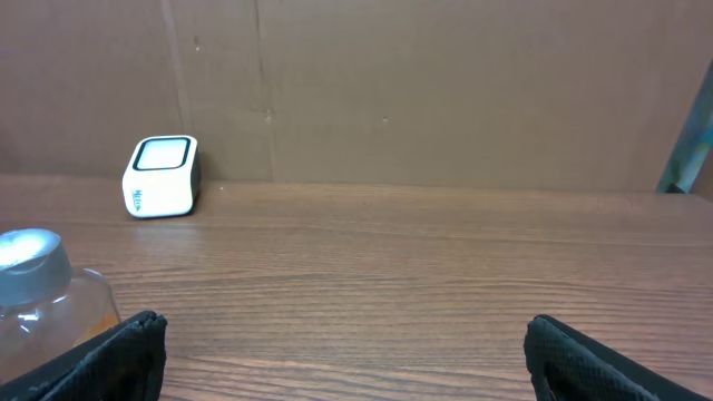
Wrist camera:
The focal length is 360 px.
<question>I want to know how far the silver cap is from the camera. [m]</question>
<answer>Roughly 0.165 m.</answer>
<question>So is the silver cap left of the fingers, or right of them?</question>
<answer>The silver cap? left.</answer>
